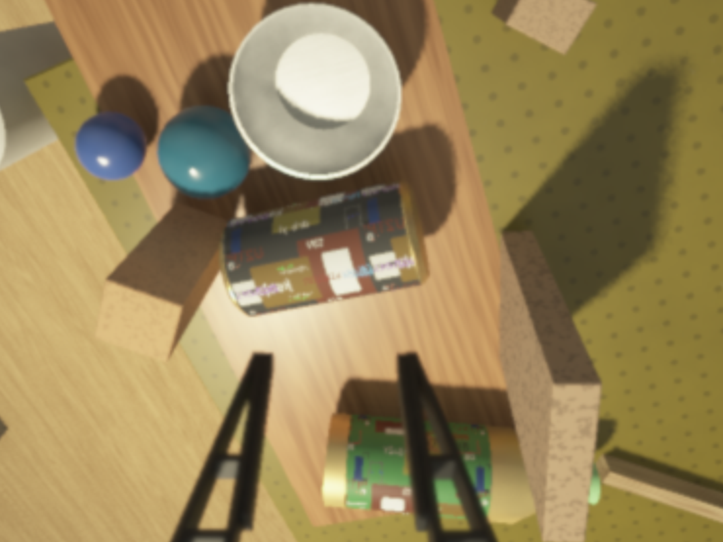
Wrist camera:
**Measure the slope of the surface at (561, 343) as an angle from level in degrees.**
90

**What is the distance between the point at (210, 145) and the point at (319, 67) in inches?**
3.2

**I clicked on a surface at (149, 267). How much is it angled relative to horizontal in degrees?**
90

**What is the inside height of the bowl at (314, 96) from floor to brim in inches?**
1.5

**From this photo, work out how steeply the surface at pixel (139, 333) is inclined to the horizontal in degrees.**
0

